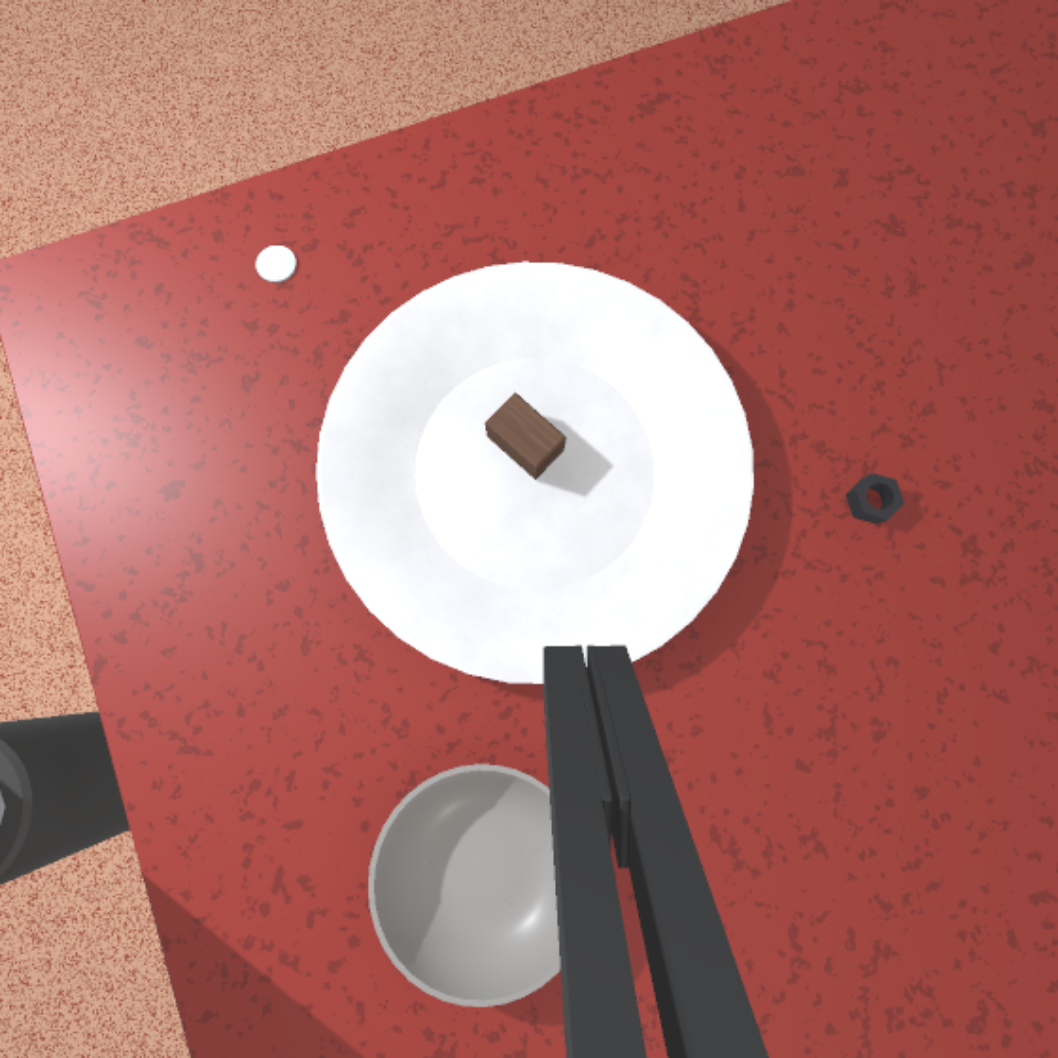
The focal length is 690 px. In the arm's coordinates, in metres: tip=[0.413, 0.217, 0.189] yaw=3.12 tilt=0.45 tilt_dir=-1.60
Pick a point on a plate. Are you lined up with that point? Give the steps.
Plate: pixel (507, 531)
Going straight down, the gripper lands at: (542, 665)
Gap right in the image ≈ -0.020 m
Gap up in the image ≈ 0.079 m
Image right, in the arm's axes = (cos(yaw), sin(yaw)) = (cos(3.12), sin(3.12)) = (-1.000, 0.022)
Image up, in the arm's axes = (-sin(yaw), cos(yaw)) = (-0.022, -1.000)
Move = gap right × image right + gap up × image up = -0.020 × (-1.000, 0.022) + 0.079 × (-0.022, -1.000) = (0.018, -0.079) m
Target = tip + move = (0.413, 0.217) + (0.018, -0.079) = (0.431, 0.138) m
Distance to move = √(0.018² + (-0.079)²) = 0.081 m
Lined up (within 0.02 m)? 0.081 ≥ 0.02, so no
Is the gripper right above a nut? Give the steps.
Nut: pixel (883, 490)
Going straight down, the gripper lands at: (542, 665)
Gap right in the image ≈ 0.208 m
Gap up in the image ≈ 0.102 m
Image right, in the arm's axes = (cos(yaw), sin(yaw)) = (cos(3.12), sin(3.12)) = (-1.000, 0.022)
Image up, in the arm's axes = (-sin(yaw), cos(yaw)) = (-0.022, -1.000)
Move = gap right × image right + gap up × image up = 0.208 × (-1.000, 0.022) + 0.102 × (-0.022, -1.000) = (-0.210, -0.097) m
Target = tip + move = (0.413, 0.217) + (-0.210, -0.097) = (0.203, 0.120) m
Distance to move = √((-0.210)² + (-0.097)²) = 0.231 m
Lined up (within 0.02 m)? 0.231 ≥ 0.02, so no
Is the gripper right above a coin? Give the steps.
Coin: pixel (276, 263)
Going straight down, the gripper lands at: (542, 665)
Gap right in the image ≈ -0.168 m
Gap up in the image ≈ 0.257 m
Image right, in the arm's axes = (cos(yaw), sin(yaw)) = (cos(3.12), sin(3.12)) = (-1.000, 0.022)
Image up, in the arm's axes = (-sin(yaw), cos(yaw)) = (-0.022, -1.000)
Move = gap right × image right + gap up × image up = -0.168 × (-1.000, 0.022) + 0.257 × (-0.022, -1.000) = (0.162, -0.261) m
Target = tip + move = (0.413, 0.217) + (0.162, -0.261) = (0.575, -0.044) m
Distance to move = √(0.162² + (-0.261)²) = 0.307 m
Lined up (within 0.02 m)? 0.307 ≥ 0.02, so no
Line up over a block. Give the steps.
Block: pixel (526, 435)
Going straight down, the gripper lands at: (542, 665)
Gap right in the image ≈ -0.008 m
Gap up in the image ≈ 0.129 m
Image right, in the arm's axes = (cos(yaw), sin(yaw)) = (cos(3.12), sin(3.12)) = (-1.000, 0.022)
Image up, in the arm's axes = (-sin(yaw), cos(yaw)) = (-0.022, -1.000)
Move = gap right × image right + gap up × image up = -0.008 × (-1.000, 0.022) + 0.129 × (-0.022, -1.000) = (0.005, -0.129) m
Target = tip + move = (0.413, 0.217) + (0.005, -0.129) = (0.418, 0.088) m
Distance to move = √(0.005² + (-0.129)²) = 0.129 m
Already lined up (within 0.02 m)? 0.129 ≥ 0.02, so no
